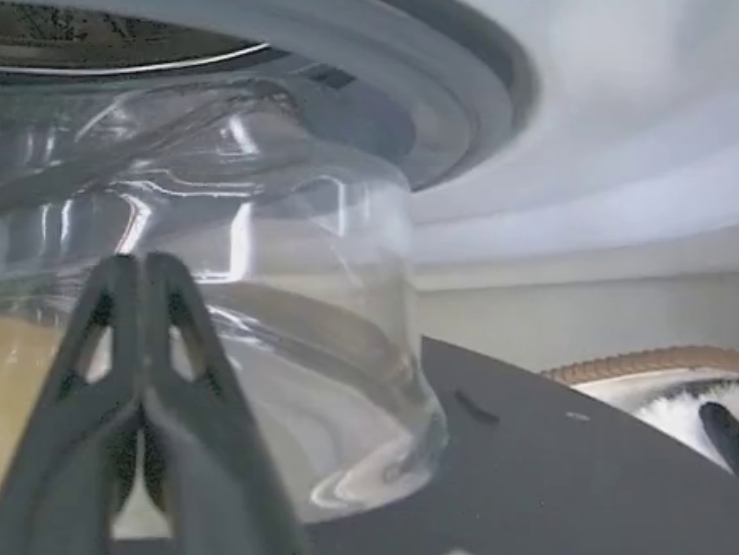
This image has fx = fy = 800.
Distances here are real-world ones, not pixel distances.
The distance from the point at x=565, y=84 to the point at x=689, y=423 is 306 mm.
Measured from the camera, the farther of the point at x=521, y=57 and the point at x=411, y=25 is the point at x=521, y=57.
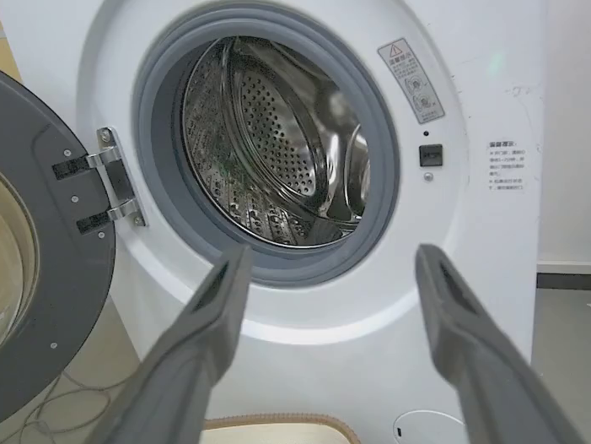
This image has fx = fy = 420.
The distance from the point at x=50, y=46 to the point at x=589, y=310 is 1044 mm.
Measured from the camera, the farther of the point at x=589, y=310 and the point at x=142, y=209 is the point at x=589, y=310.
